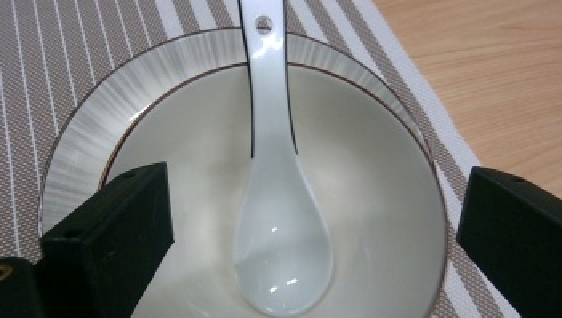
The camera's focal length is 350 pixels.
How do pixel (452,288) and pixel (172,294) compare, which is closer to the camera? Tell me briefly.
Pixel (172,294).
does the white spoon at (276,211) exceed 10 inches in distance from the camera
No.
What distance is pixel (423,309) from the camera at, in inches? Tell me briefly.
Roughly 4.3 inches from the viewpoint.
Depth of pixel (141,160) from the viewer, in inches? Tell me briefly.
5.1 inches from the camera.
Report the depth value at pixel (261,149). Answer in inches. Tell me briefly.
I'd estimate 5.5 inches.
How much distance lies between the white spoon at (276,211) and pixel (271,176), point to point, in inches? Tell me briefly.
About 0.6 inches.
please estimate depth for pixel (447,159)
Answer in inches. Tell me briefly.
Close to 8.2 inches.
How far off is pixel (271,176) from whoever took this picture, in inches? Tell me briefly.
The camera is 5.7 inches from pixel (271,176).
